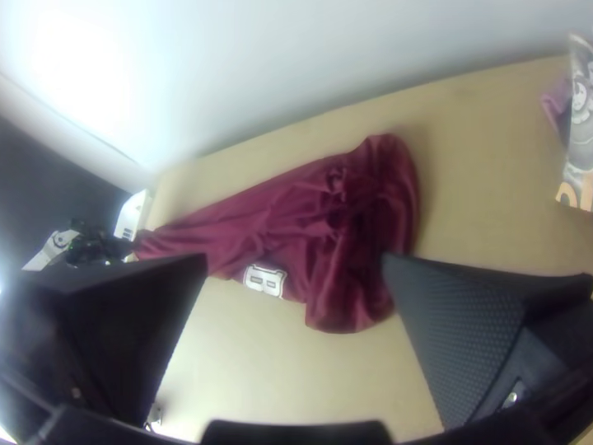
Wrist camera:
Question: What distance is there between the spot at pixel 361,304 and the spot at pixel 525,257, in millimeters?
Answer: ~202 millimeters

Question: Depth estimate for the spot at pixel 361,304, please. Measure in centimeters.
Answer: I'd estimate 32.4 centimeters.

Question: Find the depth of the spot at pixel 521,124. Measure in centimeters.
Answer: Roughly 27.2 centimeters from the viewpoint.

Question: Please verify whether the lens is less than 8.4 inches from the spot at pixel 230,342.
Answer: no

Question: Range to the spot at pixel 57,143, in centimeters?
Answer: Maybe 109.5 centimeters.

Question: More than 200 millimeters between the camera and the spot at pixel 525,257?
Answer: yes

